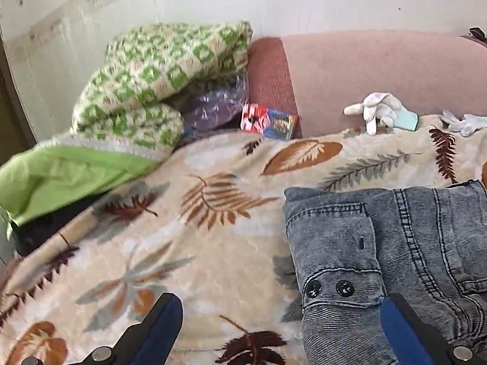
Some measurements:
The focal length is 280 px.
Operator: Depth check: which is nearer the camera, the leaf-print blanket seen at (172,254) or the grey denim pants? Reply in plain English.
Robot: The grey denim pants are the nearer one.
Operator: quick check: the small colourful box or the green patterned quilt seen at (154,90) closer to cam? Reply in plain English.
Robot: That's the green patterned quilt.
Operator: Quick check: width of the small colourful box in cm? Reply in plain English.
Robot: It's about 6.0 centimeters across.
